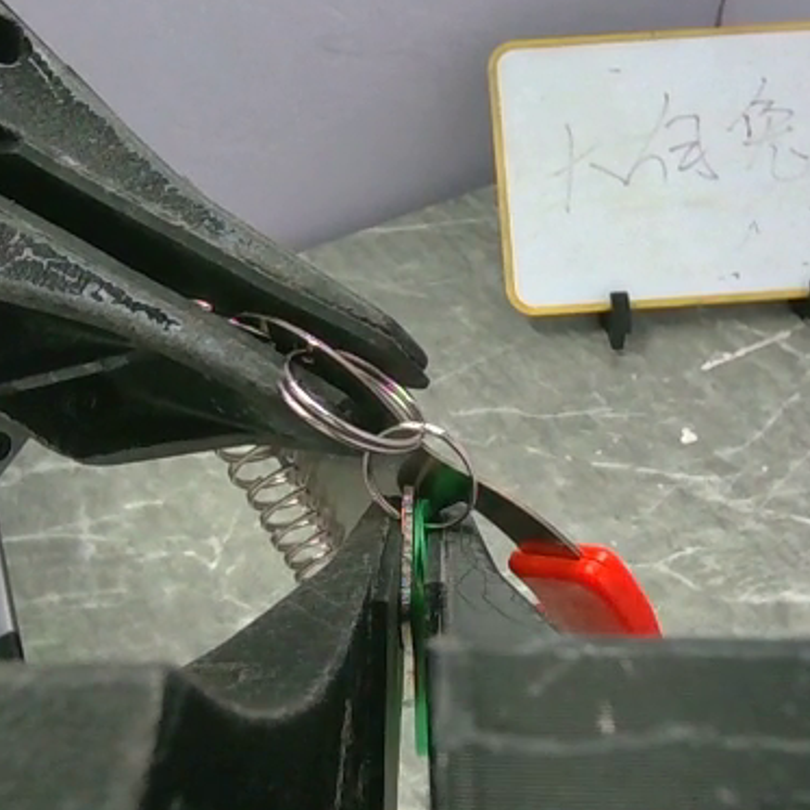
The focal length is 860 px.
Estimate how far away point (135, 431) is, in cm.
15.6
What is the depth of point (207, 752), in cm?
4.0
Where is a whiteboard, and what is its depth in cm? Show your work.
Location: (685, 166)
Opposite edges: (691, 32), (708, 301)
Size in the image = sqrt((708 - 691)**2 + (301 - 32)**2) = 270 px
Physical size ~ 20.9 cm
Depth = focal length * physical size / size in the image = 860 * 20.9 / 270 = 66.6 cm
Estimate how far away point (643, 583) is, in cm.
50.6
